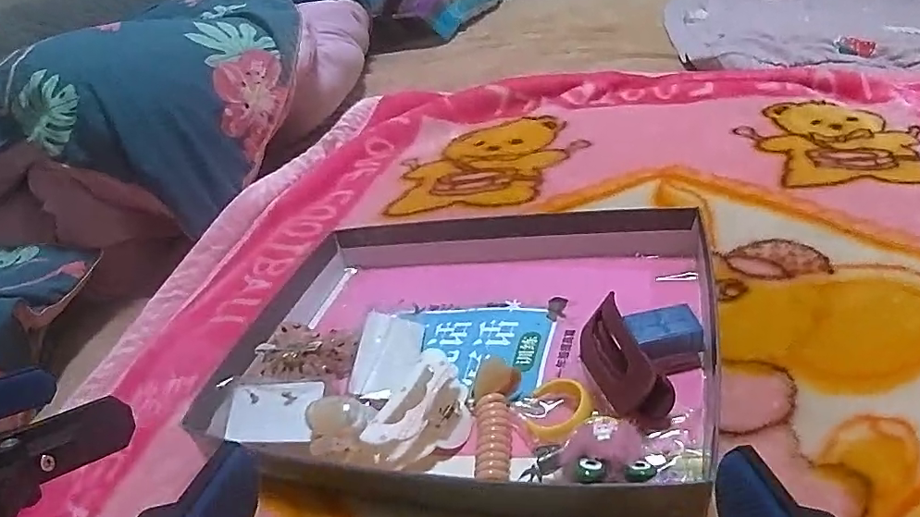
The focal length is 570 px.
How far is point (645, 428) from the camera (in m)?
0.279
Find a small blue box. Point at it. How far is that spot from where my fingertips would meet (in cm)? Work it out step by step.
Where the fingertips would meet: at (490, 450), depth ~ 12.9 cm
Small blue box: at (668, 335), depth ~ 29.9 cm
Ahead = object depth - fingertip depth = 29.9 - 12.9 = 17.0 cm
Right of the fingertips ~ 9.9 cm
Down from the fingertips ~ -1.4 cm
Distance = sqrt(ahead**2 + right**2 + down**2) = sqrt(17.0**2 + 9.9**2 + (-1.4)**2) = 19.7 cm
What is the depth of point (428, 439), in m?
0.290
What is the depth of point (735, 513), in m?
0.099
